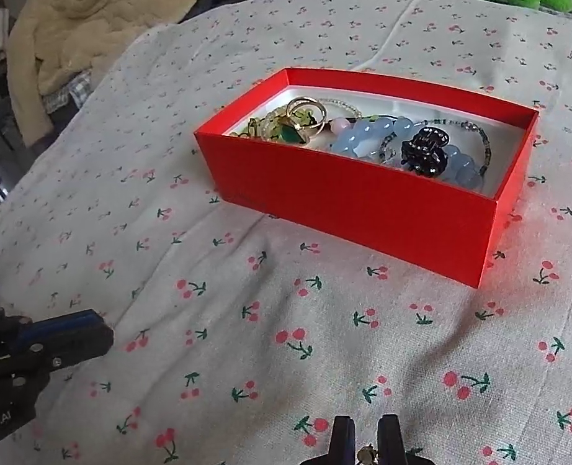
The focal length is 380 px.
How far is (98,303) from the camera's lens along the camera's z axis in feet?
0.73

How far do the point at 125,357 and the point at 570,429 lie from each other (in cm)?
21.5

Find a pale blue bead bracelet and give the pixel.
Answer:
(371, 134)

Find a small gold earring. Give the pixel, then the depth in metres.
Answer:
(366, 460), 0.118 metres

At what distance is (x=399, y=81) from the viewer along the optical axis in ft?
0.71

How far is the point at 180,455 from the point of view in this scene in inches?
5.51

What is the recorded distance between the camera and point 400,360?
0.484 ft

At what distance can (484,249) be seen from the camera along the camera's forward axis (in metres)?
0.15

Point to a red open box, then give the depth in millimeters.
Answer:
[359,196], 175 millimeters

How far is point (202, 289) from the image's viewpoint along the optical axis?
20.8 cm

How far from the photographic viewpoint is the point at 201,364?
173mm

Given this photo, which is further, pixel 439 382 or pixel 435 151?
pixel 435 151

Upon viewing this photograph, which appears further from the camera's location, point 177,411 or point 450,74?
point 450,74

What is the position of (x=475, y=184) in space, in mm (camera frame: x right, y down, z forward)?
(86, -26, 162)

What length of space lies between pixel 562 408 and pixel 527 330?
3.8 centimetres

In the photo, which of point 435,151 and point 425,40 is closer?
point 435,151

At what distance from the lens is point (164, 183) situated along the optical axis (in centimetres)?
28.4

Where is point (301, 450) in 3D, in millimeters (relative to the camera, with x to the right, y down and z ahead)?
(3, 83, 131)

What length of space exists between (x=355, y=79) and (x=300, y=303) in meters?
0.15

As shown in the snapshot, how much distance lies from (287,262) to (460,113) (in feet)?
0.43
